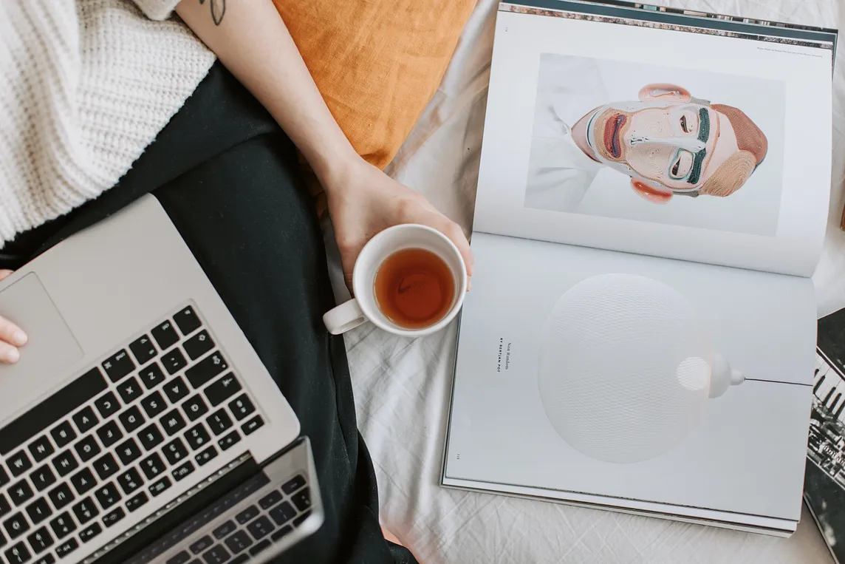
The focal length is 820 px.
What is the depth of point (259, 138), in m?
0.62
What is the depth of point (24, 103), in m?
0.55
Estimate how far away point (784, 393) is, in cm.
65.1
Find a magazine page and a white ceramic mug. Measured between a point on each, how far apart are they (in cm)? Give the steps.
Magazine page: at (631, 381), depth: about 64.8 cm
White ceramic mug: at (370, 269), depth: about 60.0 cm
Offset across the image: about 22.1 cm
Depth offset = 64.8 - 60.0 = 4.8 cm
Distance = sqrt(offset across the image^2 + depth offset^2) = sqrt(22.1^2 + 4.8^2) = 22.6 cm
